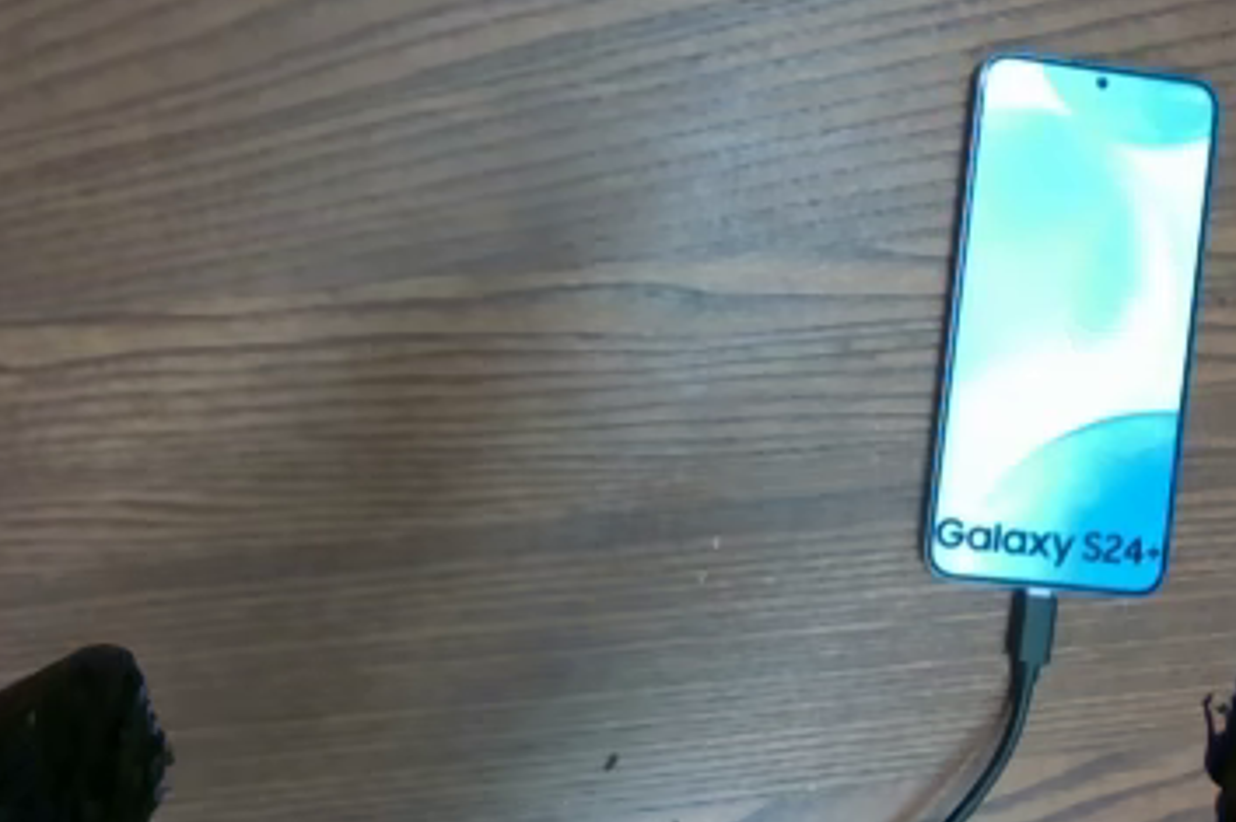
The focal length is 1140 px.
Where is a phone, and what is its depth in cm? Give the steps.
Position in the image: (1094, 134)
Edges: (1042, 584), (1100, 66)
Size in pixels = √((1100 - 1042)² + (584 - 66)²) = 521 px
Actual size ≈ 15.6 cm
Depth = focal length × actual size / size in pixels = 1140 × 15.6 / 521 = 34.1 cm
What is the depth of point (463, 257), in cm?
33.1
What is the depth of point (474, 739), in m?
0.332
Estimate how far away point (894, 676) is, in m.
0.345
